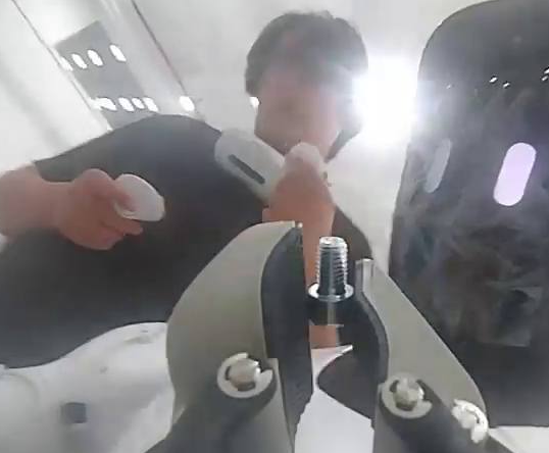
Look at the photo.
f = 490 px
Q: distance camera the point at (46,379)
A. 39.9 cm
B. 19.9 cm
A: A.
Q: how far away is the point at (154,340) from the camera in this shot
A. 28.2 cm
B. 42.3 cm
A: B.
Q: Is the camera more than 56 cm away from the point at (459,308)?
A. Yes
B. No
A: B.
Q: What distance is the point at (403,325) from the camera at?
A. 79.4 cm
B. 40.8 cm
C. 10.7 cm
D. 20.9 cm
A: C.
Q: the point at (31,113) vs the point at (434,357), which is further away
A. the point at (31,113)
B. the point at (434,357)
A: A.
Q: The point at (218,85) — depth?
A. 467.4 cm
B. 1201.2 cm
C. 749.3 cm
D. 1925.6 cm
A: C.
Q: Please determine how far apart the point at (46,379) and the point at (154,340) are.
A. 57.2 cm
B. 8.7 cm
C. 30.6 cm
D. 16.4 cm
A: B.
